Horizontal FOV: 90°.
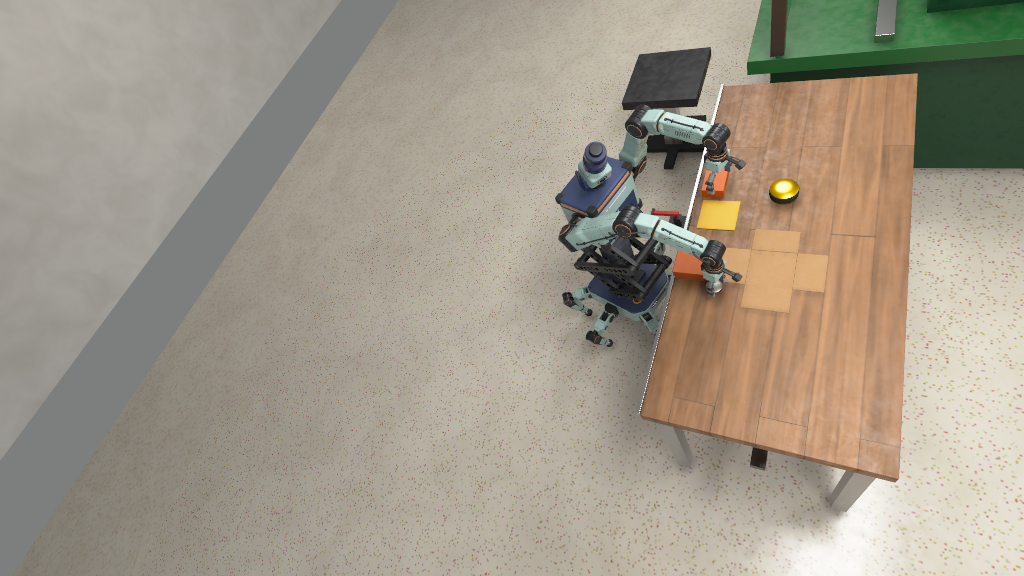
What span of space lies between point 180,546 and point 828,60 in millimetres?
4713

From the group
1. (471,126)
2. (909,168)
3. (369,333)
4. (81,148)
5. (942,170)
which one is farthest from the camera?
(81,148)

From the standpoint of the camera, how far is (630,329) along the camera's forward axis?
297.3cm

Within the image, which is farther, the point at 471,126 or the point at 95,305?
the point at 95,305

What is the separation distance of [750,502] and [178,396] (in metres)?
4.236

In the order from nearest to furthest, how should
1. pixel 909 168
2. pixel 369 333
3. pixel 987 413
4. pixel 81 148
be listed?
pixel 909 168 → pixel 987 413 → pixel 369 333 → pixel 81 148

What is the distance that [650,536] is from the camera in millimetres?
2396

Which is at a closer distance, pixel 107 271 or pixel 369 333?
pixel 369 333

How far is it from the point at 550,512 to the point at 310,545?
1504 millimetres

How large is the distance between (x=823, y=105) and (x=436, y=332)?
252.2 centimetres

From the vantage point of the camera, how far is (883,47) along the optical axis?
2.261m

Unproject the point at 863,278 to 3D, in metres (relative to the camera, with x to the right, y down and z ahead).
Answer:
(1.239, -0.033, 1.801)

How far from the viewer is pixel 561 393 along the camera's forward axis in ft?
9.614

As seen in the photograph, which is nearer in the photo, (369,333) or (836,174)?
(836,174)

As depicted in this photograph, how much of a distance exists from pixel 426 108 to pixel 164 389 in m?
3.402

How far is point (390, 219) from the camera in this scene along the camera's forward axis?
4.314 meters

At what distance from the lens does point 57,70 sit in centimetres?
465.7

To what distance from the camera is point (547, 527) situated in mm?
2588

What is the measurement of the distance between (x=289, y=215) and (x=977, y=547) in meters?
5.203

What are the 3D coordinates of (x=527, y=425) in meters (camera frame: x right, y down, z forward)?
(0.088, 0.783, 2.909)

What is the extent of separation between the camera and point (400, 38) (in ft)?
19.482

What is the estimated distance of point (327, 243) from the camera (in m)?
4.471

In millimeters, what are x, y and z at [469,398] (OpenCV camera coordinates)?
(-261, 679, 3141)
